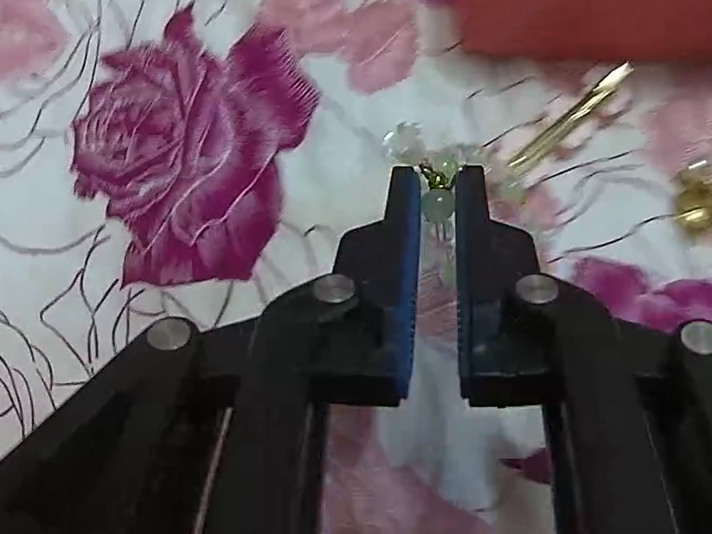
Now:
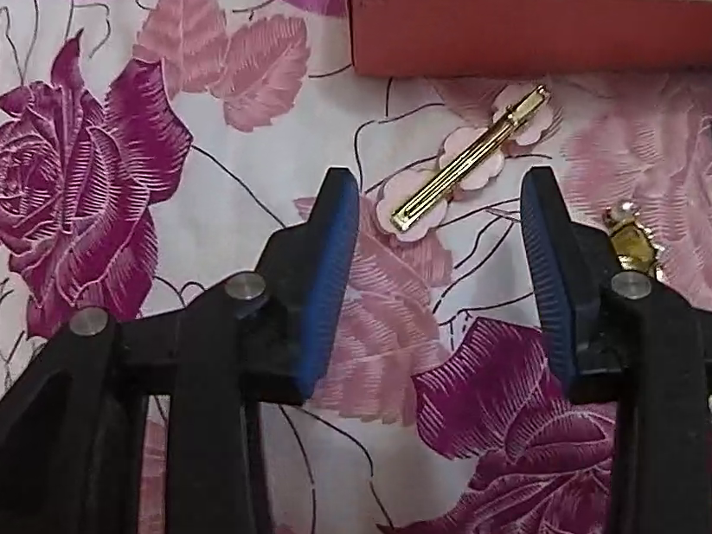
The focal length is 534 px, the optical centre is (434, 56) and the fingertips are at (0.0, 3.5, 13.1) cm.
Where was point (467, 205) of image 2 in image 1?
[567, 162]
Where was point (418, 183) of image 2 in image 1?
[527, 140]
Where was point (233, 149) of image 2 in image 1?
[357, 109]
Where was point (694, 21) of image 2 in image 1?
out of view
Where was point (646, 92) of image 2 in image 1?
[703, 80]
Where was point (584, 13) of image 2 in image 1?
out of view
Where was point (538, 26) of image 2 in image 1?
[629, 10]
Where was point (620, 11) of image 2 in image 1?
out of view
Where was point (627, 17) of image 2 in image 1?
[699, 6]
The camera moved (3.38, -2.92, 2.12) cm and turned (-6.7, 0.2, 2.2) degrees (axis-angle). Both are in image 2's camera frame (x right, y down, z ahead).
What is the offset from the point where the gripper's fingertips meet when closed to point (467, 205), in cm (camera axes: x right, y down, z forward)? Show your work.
Same point in image 1: (567, 162)
Lens distortion: small
Without the rotation = (567, 162) rotated by (6.7, -0.2, -2.2) degrees = (566, 93)
Shift in y = 93 - 205 = -112 px
Pixels from centre = 93 - 56 = 37 px
Depth = (focal length · move down - pixels from centre · move ahead) / shift = (534 · (-2.92) - 37 · 2.12) / (-112) = (-1559.28 - 78.44) / (-112) = -1637.72 / (-112) = 14.6 cm
Right of the camera = (x - centre x) · depth / focal length = (467 - 434) · 14.6 / 534 = 0.9 cm
Down from the camera = (y - centre y) · depth / focal length = (205 - 56) · 14.6 / 534 = 4.1 cm
Offset = (right, down, depth) - fingertips = (0.9, 4.1, 14.6) - (0.0, 3.5, 13.1) = (0.9, 0.6, 1.5) cm
Is that point where the fingertips would close? maybe
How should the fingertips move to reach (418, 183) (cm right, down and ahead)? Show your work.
Same point in image 1: (527, 140)
Lens distortion: small
Without the rotation = (527, 140) rotated by (6.7, -0.2, -2.2) degrees = (526, 73)
Shift in y = 73 - 183 = -110 px
Pixels from centre = 73 - 56 = 17 px
Depth = (focal length · move down - pixels from centre · move ahead) / shift = (534 · (-2.92) - 17 · 2.12) / (-110) = (-1559.28 - 36.04) / (-110) = -1595.32 / (-110) = 14.5 cm
Right of the camera = (x - centre x) · depth / focal length = (418 - 434) · 14.5 / 534 = -0.4 cm
Down from the camera = (y - centre y) · depth / focal length = (183 - 56) · 14.5 / 534 = 3.4 cm
Offset = (right, down, depth) - fingertips = (-0.4, 3.4, 14.5) - (0.0, 3.5, 13.1) = (-0.4, -0.1, 1.4) cm
Is that point where the fingertips would close? maybe
